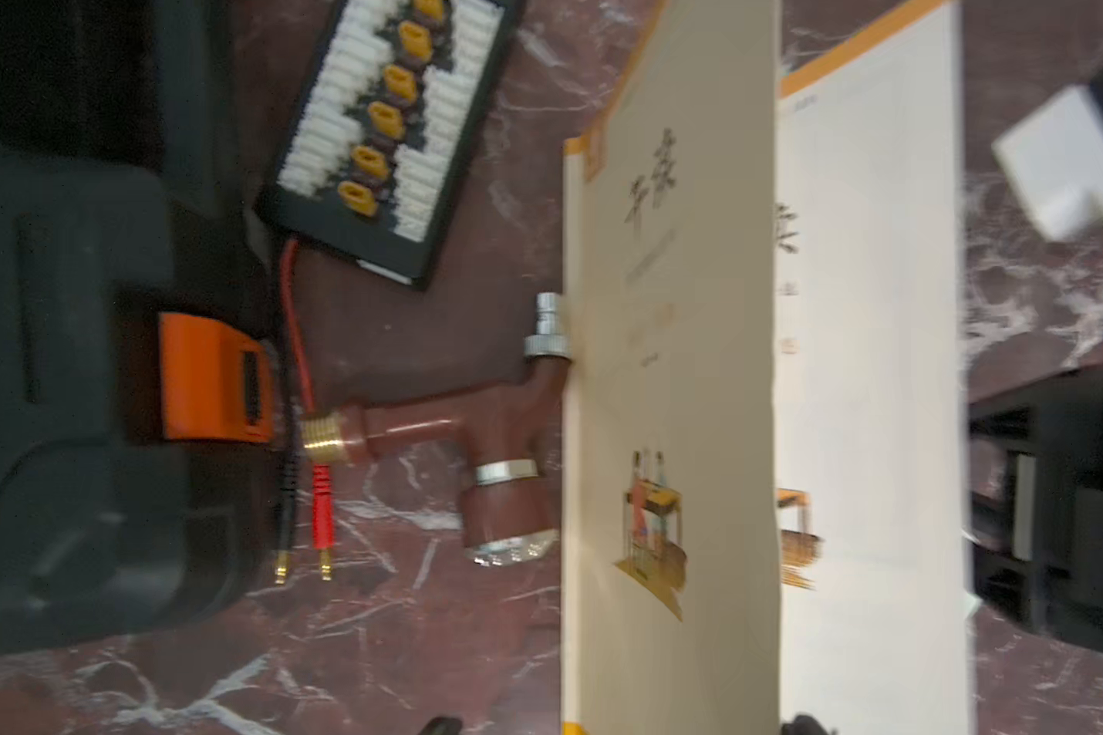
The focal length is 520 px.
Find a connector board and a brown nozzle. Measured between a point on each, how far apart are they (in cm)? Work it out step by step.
Connector board: pixel (376, 150), depth ≈ 21.6 cm
Brown nozzle: pixel (490, 417), depth ≈ 21.0 cm
Difference in the image plane ≈ 11.5 cm
Depth difference = 21.6 − 21.0 = 0.6 cm
Total distance = √(difference in the image plane² + depth difference²) = √(11.5² + 0.6²) = 11.5 cm
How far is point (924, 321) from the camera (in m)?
0.157
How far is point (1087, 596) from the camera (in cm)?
12.7
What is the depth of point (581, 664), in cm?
23.0
